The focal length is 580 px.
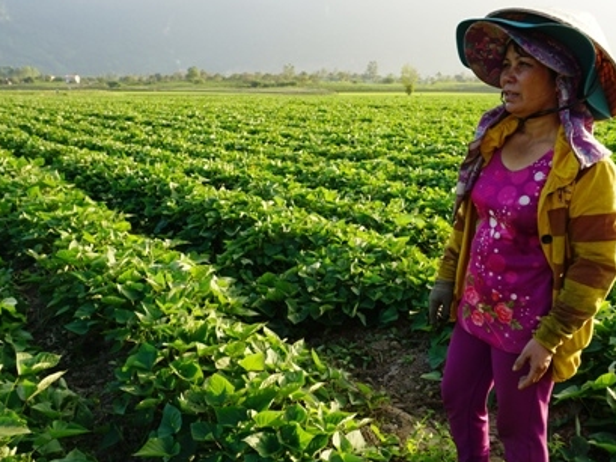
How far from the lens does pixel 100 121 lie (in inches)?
903

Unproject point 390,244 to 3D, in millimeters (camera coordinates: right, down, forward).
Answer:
(828, 135, 5724)

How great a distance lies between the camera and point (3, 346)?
4.51m

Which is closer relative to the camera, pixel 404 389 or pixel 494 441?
pixel 494 441

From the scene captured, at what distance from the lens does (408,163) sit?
12455 millimetres

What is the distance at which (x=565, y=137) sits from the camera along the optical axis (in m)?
2.17

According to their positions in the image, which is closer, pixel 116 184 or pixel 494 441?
pixel 494 441

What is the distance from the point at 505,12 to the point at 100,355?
401cm

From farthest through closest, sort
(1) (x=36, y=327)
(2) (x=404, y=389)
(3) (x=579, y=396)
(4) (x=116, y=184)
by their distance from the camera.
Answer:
(4) (x=116, y=184), (1) (x=36, y=327), (2) (x=404, y=389), (3) (x=579, y=396)

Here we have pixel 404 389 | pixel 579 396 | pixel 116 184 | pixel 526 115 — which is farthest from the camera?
pixel 116 184

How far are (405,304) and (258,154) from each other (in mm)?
9400

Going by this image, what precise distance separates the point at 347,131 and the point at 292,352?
15185 millimetres

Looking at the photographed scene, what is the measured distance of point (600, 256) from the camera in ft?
6.98

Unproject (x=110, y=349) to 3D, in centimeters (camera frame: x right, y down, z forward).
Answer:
(-156, 95, 467)

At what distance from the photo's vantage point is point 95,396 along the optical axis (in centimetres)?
418

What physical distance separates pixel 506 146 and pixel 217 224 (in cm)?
523

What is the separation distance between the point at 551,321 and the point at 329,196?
591 cm

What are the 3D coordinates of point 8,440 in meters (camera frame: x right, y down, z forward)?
(-1.55, 1.09, 3.08)

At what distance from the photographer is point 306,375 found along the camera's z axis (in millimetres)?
3621

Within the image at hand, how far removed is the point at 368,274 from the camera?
5.19 metres

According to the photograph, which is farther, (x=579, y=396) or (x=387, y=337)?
(x=387, y=337)

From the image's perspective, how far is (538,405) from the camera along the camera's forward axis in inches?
98.2

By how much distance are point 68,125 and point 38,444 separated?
19.9 metres
